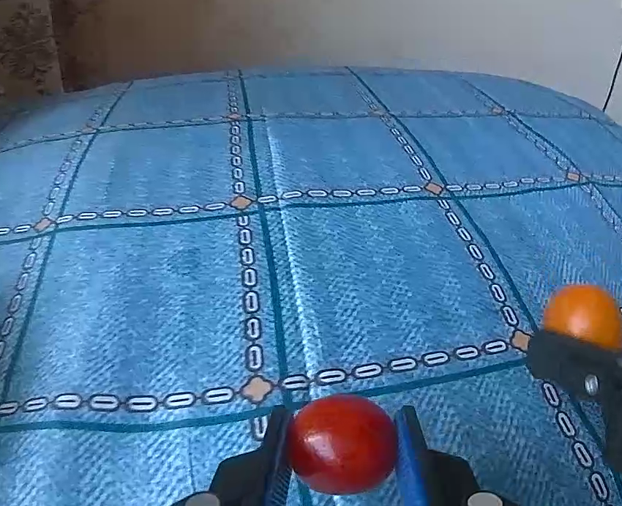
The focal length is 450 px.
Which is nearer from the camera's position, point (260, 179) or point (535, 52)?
point (260, 179)

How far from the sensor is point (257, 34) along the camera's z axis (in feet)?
3.361

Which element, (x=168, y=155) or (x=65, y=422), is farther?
(x=168, y=155)

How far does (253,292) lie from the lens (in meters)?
0.215

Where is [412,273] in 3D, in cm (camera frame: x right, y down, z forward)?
(5.2, 1.0, 23.0)

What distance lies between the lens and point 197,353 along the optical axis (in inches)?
7.31

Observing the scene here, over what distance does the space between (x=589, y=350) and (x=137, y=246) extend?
220mm

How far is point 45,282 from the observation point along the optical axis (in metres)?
0.210

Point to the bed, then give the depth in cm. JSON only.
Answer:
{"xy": [169, 282], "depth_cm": 21.7}

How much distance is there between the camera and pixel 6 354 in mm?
173

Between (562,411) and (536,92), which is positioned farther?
(536,92)

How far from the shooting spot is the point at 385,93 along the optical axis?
1.423 ft

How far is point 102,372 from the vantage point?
172 millimetres

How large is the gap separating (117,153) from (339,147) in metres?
0.164

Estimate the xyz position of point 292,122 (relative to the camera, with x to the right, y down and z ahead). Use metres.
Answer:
(-0.016, -0.106, 0.357)

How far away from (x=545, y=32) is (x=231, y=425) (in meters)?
1.353

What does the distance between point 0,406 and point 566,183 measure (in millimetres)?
382

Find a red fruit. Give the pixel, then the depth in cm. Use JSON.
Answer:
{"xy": [342, 444], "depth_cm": 10.2}

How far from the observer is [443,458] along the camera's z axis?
0.090 m
